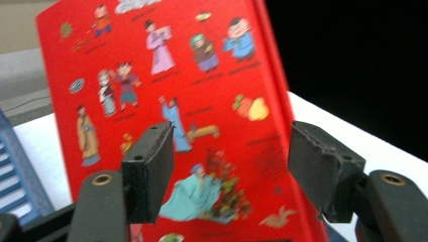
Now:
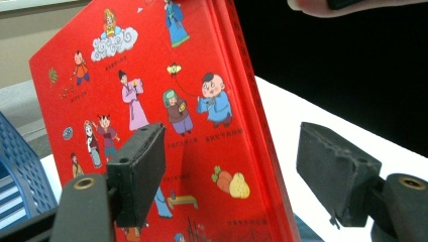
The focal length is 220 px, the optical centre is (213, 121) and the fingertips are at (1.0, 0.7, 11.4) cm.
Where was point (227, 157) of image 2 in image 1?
[248, 87]
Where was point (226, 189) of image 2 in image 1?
[245, 114]
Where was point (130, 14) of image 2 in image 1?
out of view
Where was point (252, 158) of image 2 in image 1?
[271, 85]
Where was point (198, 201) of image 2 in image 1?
[218, 128]
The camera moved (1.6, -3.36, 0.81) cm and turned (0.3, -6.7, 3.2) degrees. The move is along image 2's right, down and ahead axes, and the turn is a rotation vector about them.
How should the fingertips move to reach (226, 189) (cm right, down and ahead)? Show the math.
Match in image 1: (245, 114)
Lens distortion: small
With the camera's turn undone = (245, 114) rotated by (-0.3, 6.7, -3.2) degrees = (271, 112)
Parallax in y = 112 − 189 = -77 px
Pixels from centre = 112 − 121 = -9 px
Depth = (focal length × move down − pixels from centre × move ahead) ÷ parallax = (220 × (-3.36) − (-9) × 0.81) ÷ (-77) = (-739.2 − (-7.29)) ÷ (-77) = -731.91 ÷ (-77) = 9.5 cm
Right of the camera = (x − centre x) × depth ÷ focal length = (226 − 213) × 9.5 ÷ 220 = 0.6 cm
Down from the camera = (y − centre y) × depth ÷ focal length = (189 − 121) × 9.5 ÷ 220 = 2.9 cm
Offset = (right, down, depth) − fingertips = (0.6, 2.9, 9.5) − (1.0, 0.7, 11.4) = (-0.4, 2.2, -1.9) cm
Between the fingers? maybe
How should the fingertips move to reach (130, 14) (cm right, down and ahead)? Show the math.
Match in image 1: out of view, so can't triangulate
Estimated depth ≈ 10.3 cm
Right of the camera = (x − centre x) × depth ÷ focal length = (130 − 213) × 10.3 ÷ 220 = -3.9 cm
Down from the camera = (y − centre y) × depth ÷ focal length = (14 − 121) × 10.3 ÷ 220 = -5.0 cm
Offset = (right, down, depth) − fingertips = (-3.9, -5.0, 10.3) − (1.0, 0.7, 11.4) = (-4.9, -5.7, -1.1) cm
Between the fingers? no
